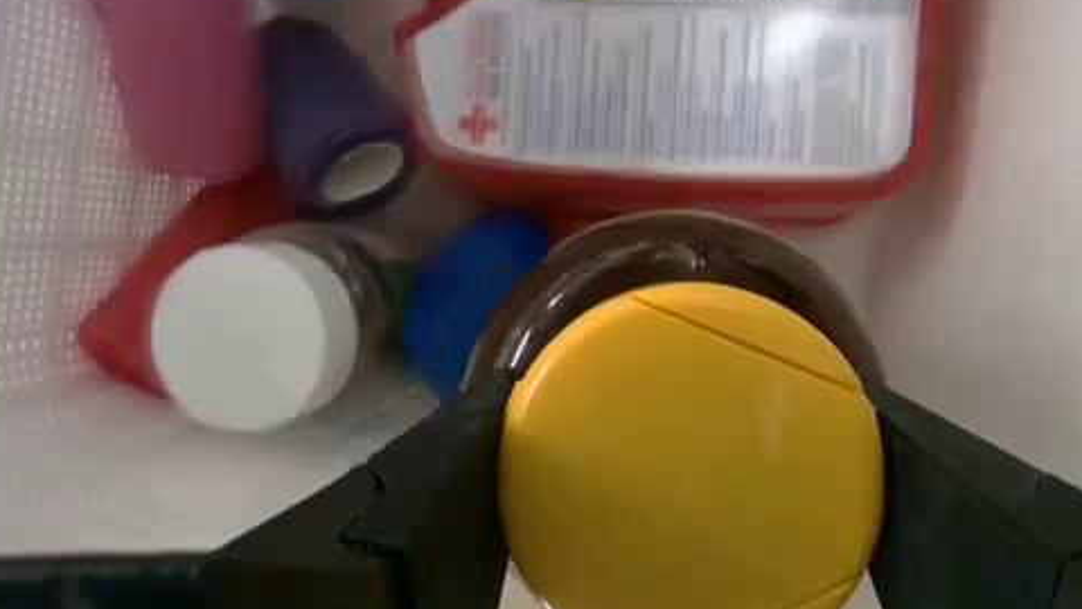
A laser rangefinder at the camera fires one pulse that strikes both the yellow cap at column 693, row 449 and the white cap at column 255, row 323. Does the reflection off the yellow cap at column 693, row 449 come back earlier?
yes
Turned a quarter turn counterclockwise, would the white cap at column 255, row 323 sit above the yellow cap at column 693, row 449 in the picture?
no
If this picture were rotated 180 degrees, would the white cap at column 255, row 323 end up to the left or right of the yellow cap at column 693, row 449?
right
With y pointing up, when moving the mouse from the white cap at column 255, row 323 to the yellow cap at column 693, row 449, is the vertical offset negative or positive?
negative
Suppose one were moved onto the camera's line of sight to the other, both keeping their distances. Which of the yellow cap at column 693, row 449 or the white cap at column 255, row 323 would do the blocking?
the yellow cap
